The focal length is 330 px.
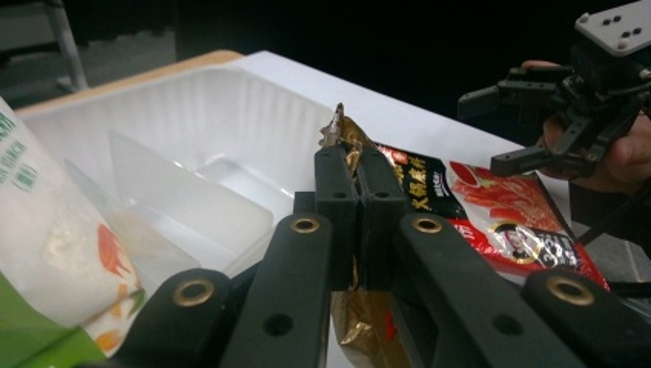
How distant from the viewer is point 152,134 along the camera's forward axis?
0.872 feet

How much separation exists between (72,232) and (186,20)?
1.40 m

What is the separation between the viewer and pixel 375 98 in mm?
516

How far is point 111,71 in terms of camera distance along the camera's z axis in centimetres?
180.6

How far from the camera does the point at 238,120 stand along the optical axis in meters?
0.31

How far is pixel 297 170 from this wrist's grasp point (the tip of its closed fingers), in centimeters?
19.0

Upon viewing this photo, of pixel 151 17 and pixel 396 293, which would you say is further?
pixel 151 17

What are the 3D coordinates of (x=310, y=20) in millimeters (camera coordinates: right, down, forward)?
(-45, -503, 1020)

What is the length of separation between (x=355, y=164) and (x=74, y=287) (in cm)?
12.5

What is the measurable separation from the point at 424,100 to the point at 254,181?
69.3 cm

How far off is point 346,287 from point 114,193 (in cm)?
23.7

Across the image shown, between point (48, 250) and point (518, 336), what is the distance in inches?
6.40

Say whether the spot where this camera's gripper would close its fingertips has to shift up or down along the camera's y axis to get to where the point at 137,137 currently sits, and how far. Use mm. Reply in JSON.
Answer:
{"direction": "up", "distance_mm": 32}

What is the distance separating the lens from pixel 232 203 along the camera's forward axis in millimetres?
212

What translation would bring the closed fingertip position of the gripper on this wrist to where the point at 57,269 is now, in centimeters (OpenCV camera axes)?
(-11.1, 3.8, 2.3)

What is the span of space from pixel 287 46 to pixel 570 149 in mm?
1007

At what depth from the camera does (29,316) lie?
11.8 cm

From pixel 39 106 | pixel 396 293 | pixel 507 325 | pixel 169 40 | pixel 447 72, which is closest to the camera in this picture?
pixel 507 325

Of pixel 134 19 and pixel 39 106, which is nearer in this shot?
pixel 39 106

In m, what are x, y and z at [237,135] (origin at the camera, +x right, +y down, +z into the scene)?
(-0.084, -0.046, 0.317)

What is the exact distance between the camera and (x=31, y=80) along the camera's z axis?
5.214 ft

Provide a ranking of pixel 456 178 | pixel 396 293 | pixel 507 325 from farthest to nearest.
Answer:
pixel 456 178 → pixel 396 293 → pixel 507 325

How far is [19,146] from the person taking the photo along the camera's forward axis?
0.16m

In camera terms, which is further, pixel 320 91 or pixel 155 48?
pixel 155 48

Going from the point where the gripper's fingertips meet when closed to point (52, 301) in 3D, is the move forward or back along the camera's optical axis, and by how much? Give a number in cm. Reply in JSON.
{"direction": "forward", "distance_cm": 1.9}

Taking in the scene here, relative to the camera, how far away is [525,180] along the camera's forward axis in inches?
12.92

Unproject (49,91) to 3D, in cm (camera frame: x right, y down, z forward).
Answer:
(-129.0, -43.7, 154.7)
